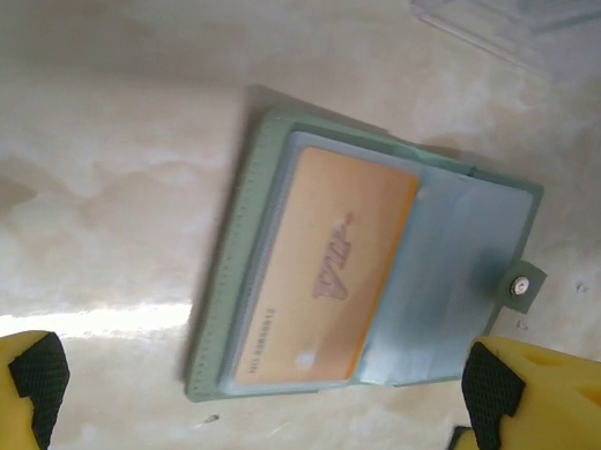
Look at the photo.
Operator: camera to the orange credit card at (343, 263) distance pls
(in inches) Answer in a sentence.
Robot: The orange credit card at (343, 263) appears at a camera distance of 6.4 inches.
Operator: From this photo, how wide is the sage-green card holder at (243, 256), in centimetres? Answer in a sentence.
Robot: The sage-green card holder at (243, 256) is roughly 10.0 centimetres across.
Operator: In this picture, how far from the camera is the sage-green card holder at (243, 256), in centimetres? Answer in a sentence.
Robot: The camera is separated from the sage-green card holder at (243, 256) by 14.9 centimetres.
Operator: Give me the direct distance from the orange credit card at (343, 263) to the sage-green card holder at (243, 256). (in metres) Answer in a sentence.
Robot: The 3D distance between the orange credit card at (343, 263) and the sage-green card holder at (243, 256) comes to 0.039 metres.
